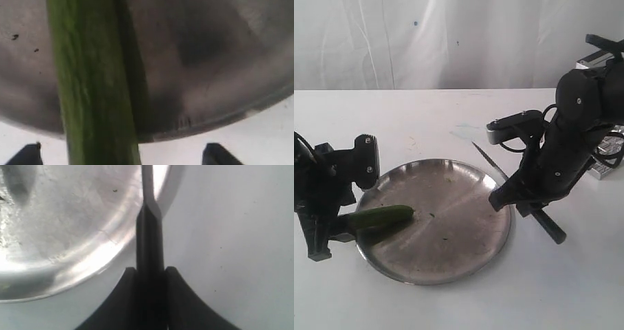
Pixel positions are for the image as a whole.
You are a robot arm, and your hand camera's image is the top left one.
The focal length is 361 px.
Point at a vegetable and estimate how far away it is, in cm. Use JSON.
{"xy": [97, 98], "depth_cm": 15.2}
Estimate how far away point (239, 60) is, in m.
0.164
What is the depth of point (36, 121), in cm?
18.4
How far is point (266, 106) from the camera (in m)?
0.162
